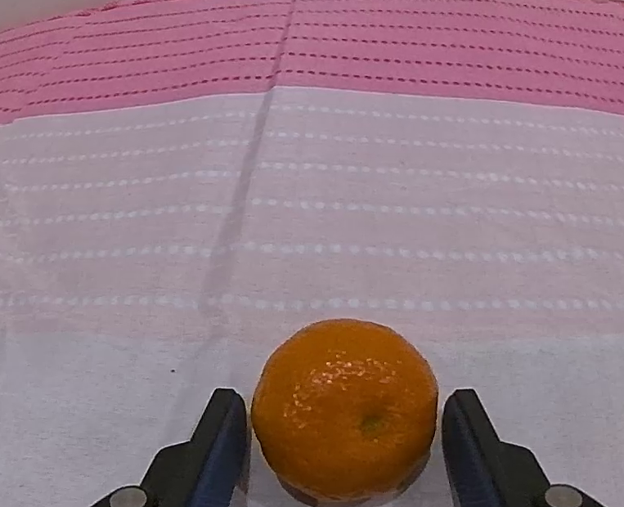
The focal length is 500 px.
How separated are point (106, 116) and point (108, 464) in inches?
6.70

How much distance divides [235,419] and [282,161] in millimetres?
112

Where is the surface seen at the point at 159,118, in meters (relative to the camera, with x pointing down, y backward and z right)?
(-0.062, -0.220, -0.071)

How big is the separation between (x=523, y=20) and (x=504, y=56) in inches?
2.25

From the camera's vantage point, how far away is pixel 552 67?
0.24m

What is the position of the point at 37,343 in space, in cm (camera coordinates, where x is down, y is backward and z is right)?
(2.8, -14.3, -8.8)

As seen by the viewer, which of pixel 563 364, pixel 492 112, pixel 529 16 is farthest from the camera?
pixel 529 16

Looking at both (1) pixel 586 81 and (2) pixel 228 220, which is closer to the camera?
(2) pixel 228 220

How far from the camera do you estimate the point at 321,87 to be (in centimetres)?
22.6

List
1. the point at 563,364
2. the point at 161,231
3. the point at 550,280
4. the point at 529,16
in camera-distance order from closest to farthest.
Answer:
the point at 563,364, the point at 550,280, the point at 161,231, the point at 529,16

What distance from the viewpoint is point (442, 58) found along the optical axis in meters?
0.25

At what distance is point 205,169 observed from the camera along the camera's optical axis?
192mm

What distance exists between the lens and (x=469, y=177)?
182 millimetres

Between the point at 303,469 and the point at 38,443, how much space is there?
0.08 m

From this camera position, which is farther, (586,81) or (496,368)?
(586,81)

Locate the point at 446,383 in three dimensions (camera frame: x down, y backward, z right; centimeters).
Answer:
(3.4, -12.7, 3.5)

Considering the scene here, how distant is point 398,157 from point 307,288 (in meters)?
0.07

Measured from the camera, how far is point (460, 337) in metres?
0.14

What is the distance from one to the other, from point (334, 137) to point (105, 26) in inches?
8.32

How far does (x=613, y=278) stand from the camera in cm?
14.7

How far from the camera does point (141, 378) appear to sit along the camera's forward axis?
0.13 meters

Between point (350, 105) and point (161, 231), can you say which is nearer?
point (161, 231)

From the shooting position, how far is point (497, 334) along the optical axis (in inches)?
5.36
